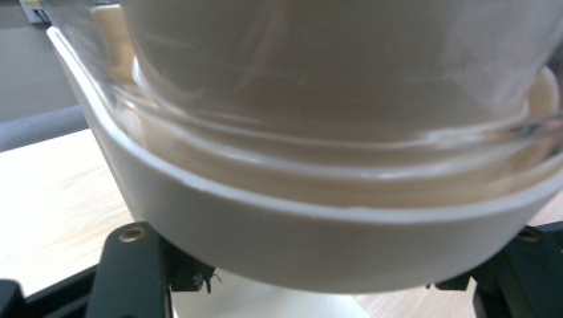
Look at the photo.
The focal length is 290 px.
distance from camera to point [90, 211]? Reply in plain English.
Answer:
Somewhere near 0.277 m.
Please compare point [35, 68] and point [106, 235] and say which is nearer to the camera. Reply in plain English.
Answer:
Point [106, 235] is nearer.
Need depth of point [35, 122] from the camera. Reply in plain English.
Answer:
1.112 m.
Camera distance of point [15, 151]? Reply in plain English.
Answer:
Around 0.355 m.
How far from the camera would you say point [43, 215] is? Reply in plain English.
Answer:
I'd estimate 0.273 m.
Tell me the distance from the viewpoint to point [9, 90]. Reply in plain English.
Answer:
Approximately 1.095 m.
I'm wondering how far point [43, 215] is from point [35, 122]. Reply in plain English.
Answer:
I'd say 1.130 m.
